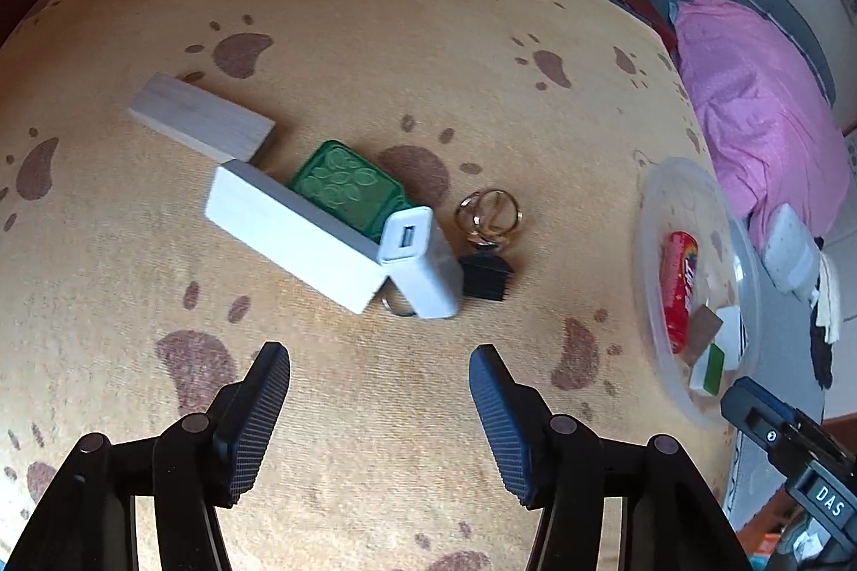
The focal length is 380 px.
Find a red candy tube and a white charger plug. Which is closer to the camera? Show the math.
Red candy tube: at (679, 258), depth ≈ 21.4 cm
White charger plug: at (414, 252), depth ≈ 14.5 cm
Compare the depths: 14.5 < 21.4
Closer: white charger plug
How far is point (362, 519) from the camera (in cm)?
15.3
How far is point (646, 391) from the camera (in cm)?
20.6
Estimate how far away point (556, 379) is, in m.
0.194
